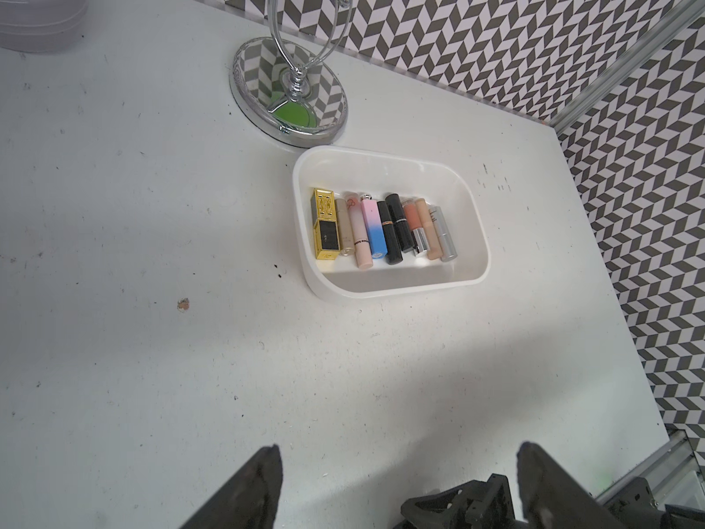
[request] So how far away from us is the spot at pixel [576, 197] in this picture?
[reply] 68.0 cm
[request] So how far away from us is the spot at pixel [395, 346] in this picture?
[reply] 36.3 cm
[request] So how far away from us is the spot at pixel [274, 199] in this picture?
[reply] 37.8 cm
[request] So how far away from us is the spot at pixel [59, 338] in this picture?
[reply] 26.5 cm
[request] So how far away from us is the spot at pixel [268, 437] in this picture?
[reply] 28.2 cm
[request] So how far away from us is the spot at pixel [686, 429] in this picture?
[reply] 50.5 cm
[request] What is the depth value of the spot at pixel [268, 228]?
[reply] 36.0 cm
